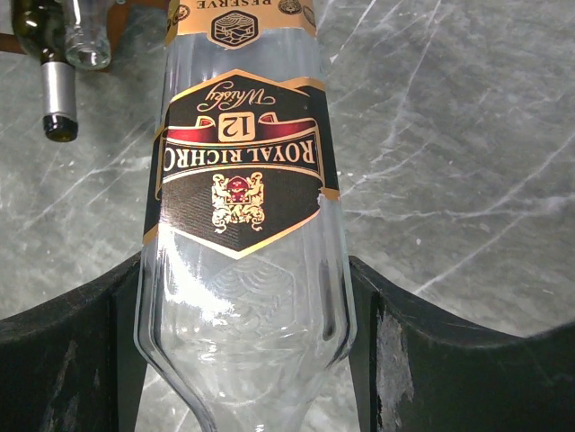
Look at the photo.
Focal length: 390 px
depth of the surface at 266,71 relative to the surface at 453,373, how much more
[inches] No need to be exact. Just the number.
3
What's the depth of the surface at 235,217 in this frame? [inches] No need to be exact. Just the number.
5
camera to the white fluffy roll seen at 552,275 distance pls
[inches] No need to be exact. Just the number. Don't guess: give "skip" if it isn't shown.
skip
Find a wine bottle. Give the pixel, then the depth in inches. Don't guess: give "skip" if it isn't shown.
244,207, 5 inches
